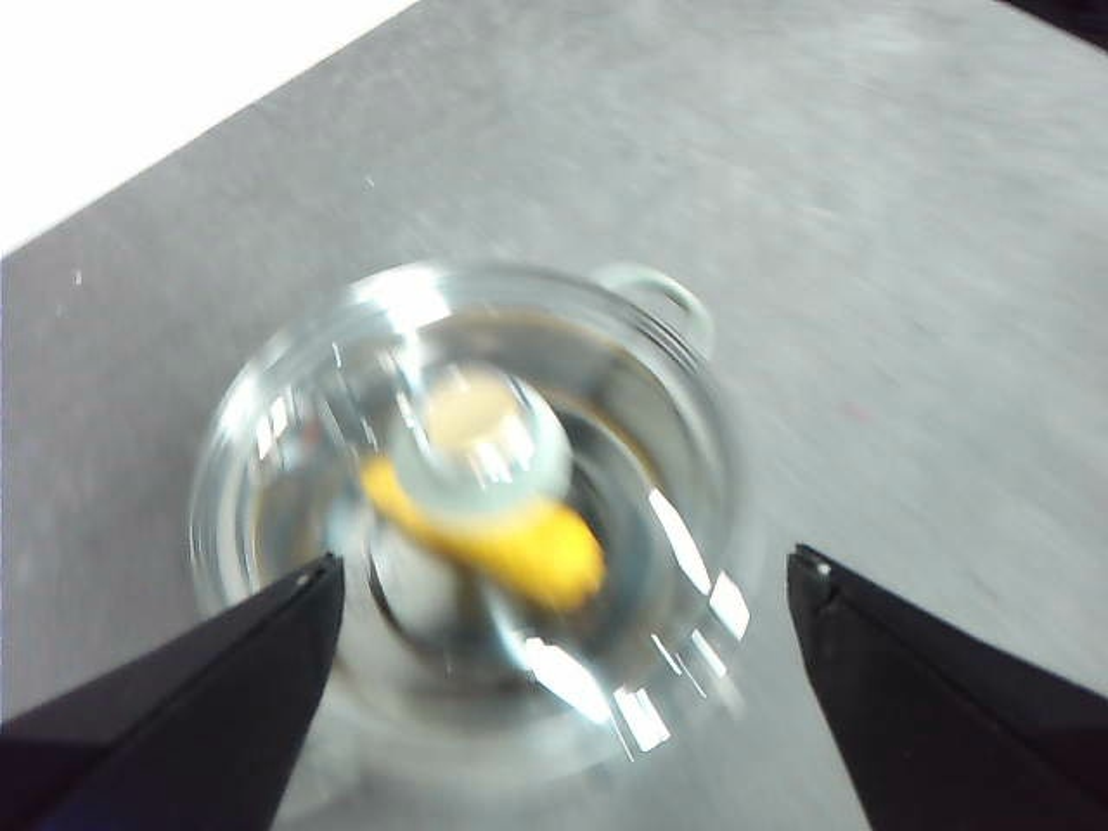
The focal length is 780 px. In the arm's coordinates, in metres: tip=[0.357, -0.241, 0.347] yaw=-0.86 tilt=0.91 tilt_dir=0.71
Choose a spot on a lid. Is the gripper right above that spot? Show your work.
Lid: at (497, 437)
Spot straight below the gripper: (573, 799)
Gap right in the picture: about -0.027 m
Gap up in the picture: about 0.102 m
Picture right, in the arm's axes = (cos(yaw), sin(yaw)) = (cos(-0.86), sin(-0.86)) = (0.652, -0.758)
Picture up, in the arm's axes = (-sin(yaw), cos(yaw)) = (0.758, 0.652)
Move = gap right * picture right + gap up * picture up = -0.027 * (0.652, -0.758) + 0.102 * (0.758, 0.652) = (0.060, 0.087) m
New position = tip + move = (0.357, -0.241) + (0.060, 0.087) = (0.417, -0.154) m
Distance to move = sqrt(0.060^2 + 0.087^2) = 0.106 m
Lined up (within 0.02 m)? 0.106 >= 0.02, so no
